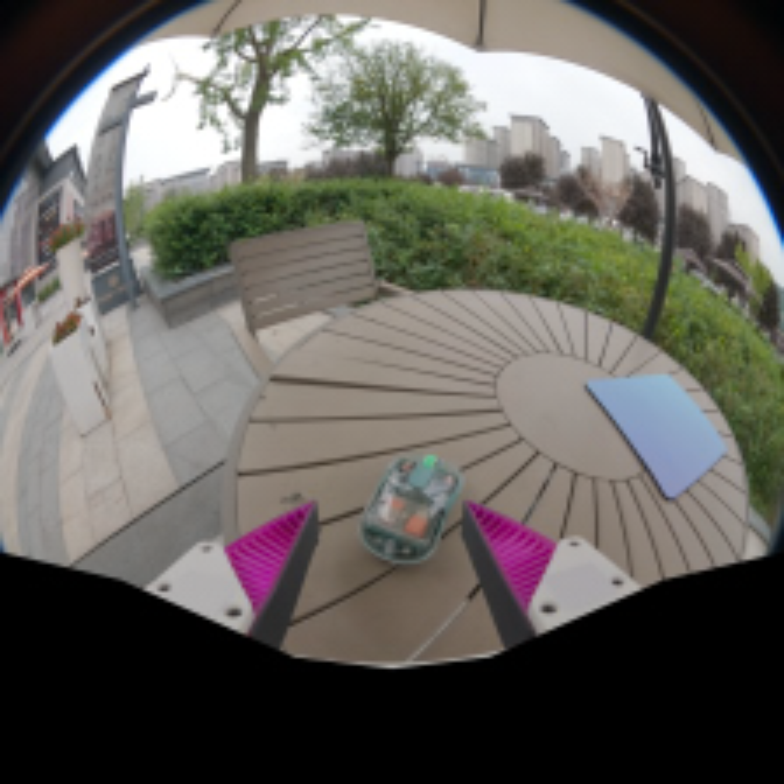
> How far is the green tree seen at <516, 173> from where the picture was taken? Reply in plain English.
Relative to the camera, the green tree seen at <516, 173> sits at a depth of 4652 mm.
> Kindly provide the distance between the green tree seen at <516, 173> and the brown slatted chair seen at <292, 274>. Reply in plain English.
The green tree seen at <516, 173> and the brown slatted chair seen at <292, 274> are 6232 mm apart.
